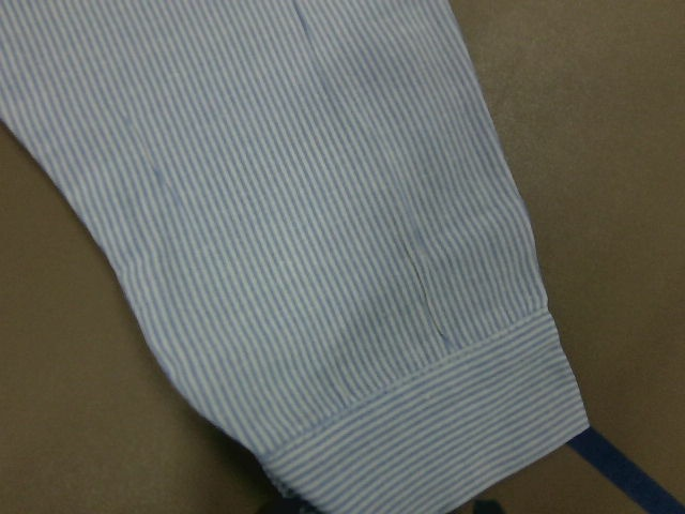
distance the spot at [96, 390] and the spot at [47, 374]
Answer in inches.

0.6 inches

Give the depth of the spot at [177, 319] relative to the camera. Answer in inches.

6.1 inches

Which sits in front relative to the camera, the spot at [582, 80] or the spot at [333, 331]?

the spot at [333, 331]

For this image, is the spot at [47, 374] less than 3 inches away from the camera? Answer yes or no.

no

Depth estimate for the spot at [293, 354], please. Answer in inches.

6.1 inches

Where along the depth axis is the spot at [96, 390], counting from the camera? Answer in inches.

5.9 inches

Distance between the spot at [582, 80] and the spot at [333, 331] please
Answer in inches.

5.1 inches

